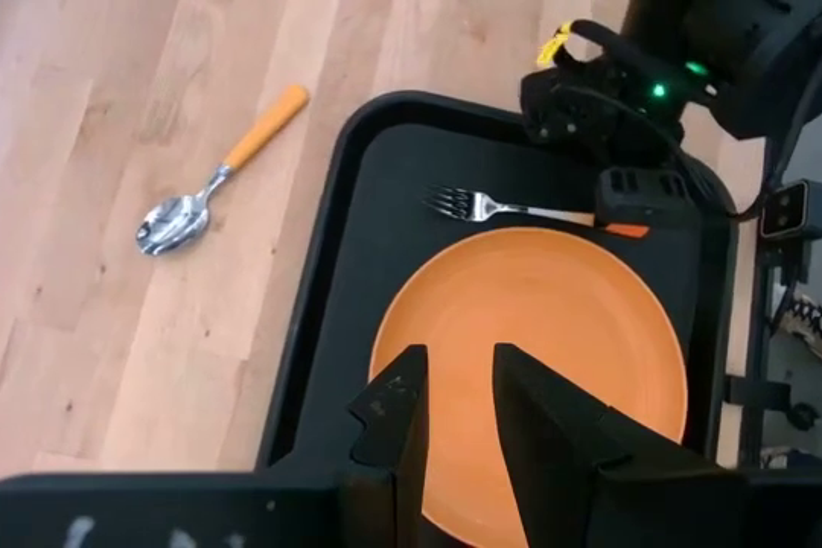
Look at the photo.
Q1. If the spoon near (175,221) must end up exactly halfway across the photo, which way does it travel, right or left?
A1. Right.

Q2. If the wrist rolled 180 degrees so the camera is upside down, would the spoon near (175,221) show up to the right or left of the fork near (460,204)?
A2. Right.

